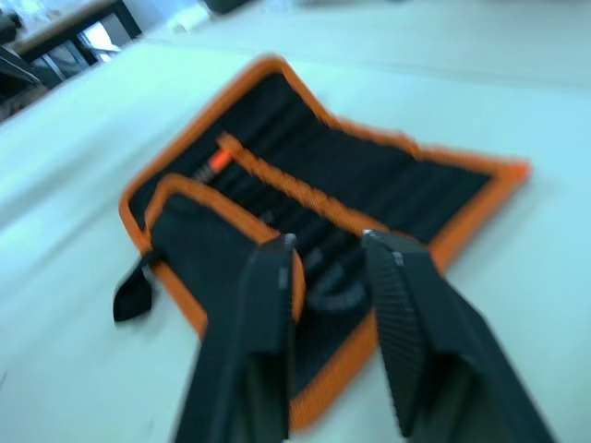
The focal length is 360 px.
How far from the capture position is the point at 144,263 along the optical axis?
0.22m

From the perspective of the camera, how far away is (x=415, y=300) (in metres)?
0.07

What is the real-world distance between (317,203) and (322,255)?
3.5 centimetres

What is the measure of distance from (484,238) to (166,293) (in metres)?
0.17

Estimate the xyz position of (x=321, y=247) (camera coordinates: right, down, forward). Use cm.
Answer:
(1.3, 1.5, 17.9)

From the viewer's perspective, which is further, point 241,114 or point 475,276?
point 241,114

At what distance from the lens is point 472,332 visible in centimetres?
6.2

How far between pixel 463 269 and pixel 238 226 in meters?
0.12

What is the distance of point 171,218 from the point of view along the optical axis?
9.24 inches

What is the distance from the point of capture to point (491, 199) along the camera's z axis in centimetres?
16.0

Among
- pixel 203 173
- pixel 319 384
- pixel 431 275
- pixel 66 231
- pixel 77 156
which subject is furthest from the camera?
pixel 77 156

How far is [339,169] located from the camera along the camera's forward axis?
212 millimetres

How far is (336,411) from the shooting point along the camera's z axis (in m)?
0.13

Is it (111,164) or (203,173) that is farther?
(111,164)

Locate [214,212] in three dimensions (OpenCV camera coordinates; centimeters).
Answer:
(-4.9, -0.3, 21.9)

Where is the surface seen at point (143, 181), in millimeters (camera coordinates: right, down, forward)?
(-118, -28, 282)

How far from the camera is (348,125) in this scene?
236mm

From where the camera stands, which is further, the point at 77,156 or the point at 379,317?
the point at 77,156

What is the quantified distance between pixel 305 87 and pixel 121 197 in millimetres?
169

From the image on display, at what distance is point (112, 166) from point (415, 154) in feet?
0.95

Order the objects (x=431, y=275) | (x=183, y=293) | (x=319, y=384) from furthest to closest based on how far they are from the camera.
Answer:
(x=183, y=293) > (x=319, y=384) > (x=431, y=275)

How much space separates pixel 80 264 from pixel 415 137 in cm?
24.6

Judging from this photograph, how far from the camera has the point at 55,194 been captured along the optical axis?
0.36 meters
